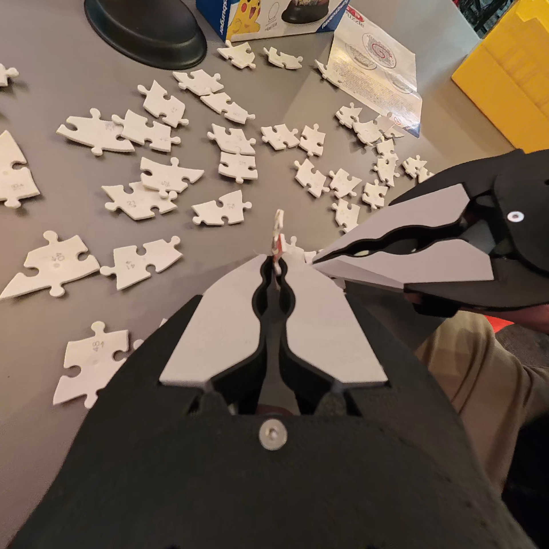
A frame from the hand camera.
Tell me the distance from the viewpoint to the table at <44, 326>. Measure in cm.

12 cm.

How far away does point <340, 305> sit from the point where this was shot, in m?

Point <340, 305> sits about 0.09 m away.

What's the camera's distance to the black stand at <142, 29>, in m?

Looks like 0.18 m.

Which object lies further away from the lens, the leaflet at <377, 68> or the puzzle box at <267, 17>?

It's the leaflet.

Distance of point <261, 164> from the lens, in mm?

I'd estimate 198 mm.

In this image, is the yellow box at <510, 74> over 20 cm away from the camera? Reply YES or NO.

YES

